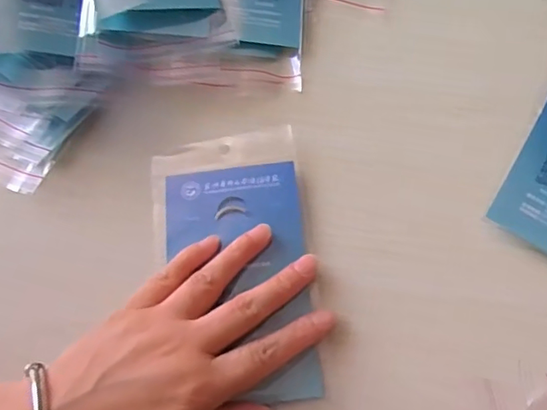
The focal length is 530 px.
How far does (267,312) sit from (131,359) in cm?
7.0

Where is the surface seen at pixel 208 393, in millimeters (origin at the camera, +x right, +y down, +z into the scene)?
(-30, 89, 268)

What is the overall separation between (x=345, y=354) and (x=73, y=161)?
215mm

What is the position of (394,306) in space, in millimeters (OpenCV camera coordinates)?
(68, 55, 299)

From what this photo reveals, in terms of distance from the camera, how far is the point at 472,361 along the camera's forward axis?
0.941ft

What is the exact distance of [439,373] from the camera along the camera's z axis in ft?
0.939

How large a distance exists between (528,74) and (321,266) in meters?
0.203

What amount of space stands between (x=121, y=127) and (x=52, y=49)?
0.218 feet

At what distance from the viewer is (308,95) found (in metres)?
0.357

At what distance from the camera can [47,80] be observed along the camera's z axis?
341 millimetres

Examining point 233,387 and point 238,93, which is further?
point 238,93

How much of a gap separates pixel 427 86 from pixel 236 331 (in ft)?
0.695

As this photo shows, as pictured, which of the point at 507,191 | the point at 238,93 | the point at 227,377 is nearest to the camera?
the point at 227,377

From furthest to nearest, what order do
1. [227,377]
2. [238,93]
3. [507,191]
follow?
1. [238,93]
2. [507,191]
3. [227,377]

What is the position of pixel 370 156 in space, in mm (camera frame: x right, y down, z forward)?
(63, -32, 340)

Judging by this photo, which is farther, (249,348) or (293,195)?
(293,195)

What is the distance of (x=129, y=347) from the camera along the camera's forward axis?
0.899ft

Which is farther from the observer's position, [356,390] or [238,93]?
[238,93]

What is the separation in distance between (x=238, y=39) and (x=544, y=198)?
22.1 centimetres

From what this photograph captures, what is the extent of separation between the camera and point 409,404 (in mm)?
283

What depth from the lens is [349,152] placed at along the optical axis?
340 millimetres

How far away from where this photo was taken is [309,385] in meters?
0.288

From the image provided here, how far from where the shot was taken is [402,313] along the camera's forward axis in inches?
11.73
